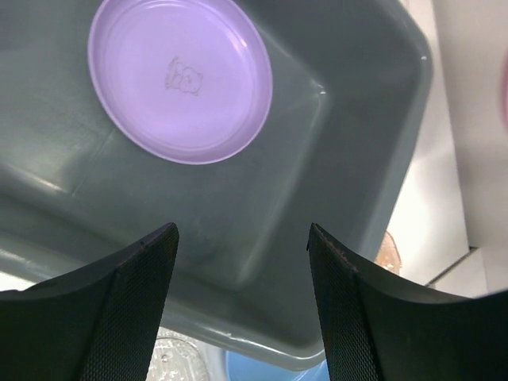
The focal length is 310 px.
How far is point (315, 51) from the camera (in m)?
0.401
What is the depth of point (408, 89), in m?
0.352
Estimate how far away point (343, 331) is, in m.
0.088
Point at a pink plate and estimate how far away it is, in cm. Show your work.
Position in the image: (180, 71)
Edges: (93, 82), (271, 82)
Apparent size = 271 - 93 = 178 px
Real size ≈ 18.5 cm
Depth = focal length * real size / apparent size = 310 * 18.5 / 178 = 32.2 cm
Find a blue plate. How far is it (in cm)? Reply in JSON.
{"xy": [244, 368], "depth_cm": 39.5}
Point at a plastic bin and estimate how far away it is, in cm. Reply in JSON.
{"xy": [82, 192], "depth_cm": 30.2}
